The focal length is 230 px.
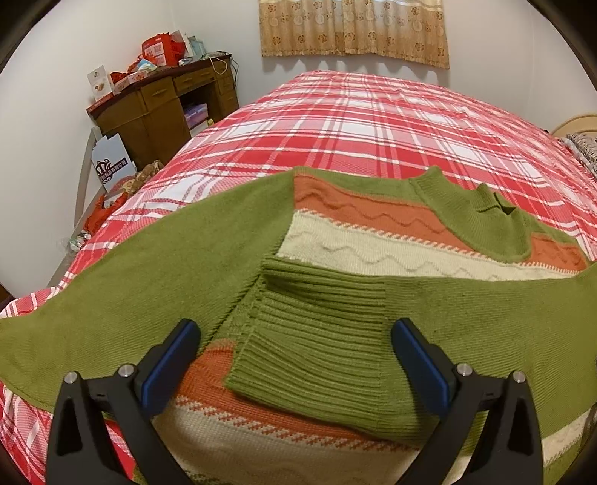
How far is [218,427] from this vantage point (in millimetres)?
69

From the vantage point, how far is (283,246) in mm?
134

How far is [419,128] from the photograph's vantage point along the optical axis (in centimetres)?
30.2

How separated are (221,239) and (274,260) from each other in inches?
1.73

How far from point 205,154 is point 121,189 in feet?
4.212

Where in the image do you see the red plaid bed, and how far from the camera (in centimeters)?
(375,122), 30.8 centimeters

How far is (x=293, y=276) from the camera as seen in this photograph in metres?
0.110

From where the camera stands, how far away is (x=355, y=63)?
139.3cm

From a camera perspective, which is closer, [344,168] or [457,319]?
[457,319]

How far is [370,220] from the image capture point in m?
0.154

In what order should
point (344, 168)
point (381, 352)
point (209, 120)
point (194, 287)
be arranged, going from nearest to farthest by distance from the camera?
1. point (381, 352)
2. point (194, 287)
3. point (344, 168)
4. point (209, 120)

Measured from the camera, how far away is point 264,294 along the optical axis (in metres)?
0.111

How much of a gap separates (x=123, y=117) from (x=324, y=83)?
1.188 m

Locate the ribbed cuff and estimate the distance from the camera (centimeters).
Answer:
[319,337], 9.8 centimeters

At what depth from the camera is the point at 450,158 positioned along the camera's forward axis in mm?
236

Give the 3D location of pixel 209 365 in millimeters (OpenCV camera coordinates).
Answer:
(-40, 55, 88)

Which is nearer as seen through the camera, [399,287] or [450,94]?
[399,287]

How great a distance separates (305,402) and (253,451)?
0.033 metres

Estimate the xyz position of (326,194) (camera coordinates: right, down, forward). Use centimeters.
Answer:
(2.0, -3.5, 16.5)
